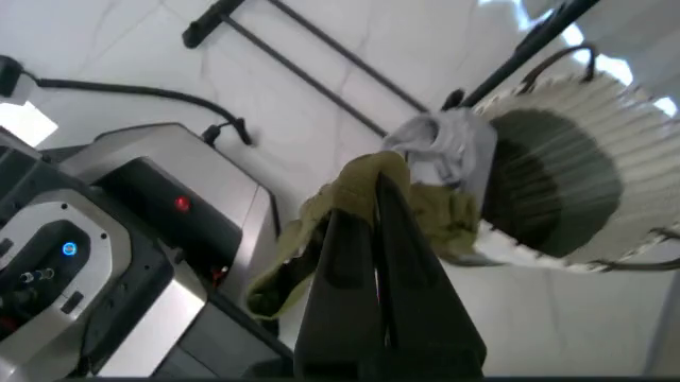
Between the spot at pixel [595, 231] and the spot at pixel [187, 335], which is further from where the shot was taken? Answer: The spot at pixel [595, 231]
The spot at pixel [595, 231] to the spot at pixel [476, 72], how far? Answer: About 62.8 cm
From this vantage point, how far off is the spot at pixel [322, 92]? Answer: About 100.9 cm
Depth order question: does the spot at pixel [100, 264] come after the spot at pixel [506, 249] going away from the camera? Answer: No
Please tell me the depth of the spot at pixel [476, 72] as seen from the camera. Answer: About 110.3 cm
What distance is there between the spot at pixel [139, 69] and the spot at pixel [100, 264]? Answer: About 74.5 cm
dist the spot at pixel [506, 249] to the spot at pixel [322, 92]? Answer: About 67.5 cm
What's the depth to the spot at pixel [139, 69]? Answer: About 94.8 cm
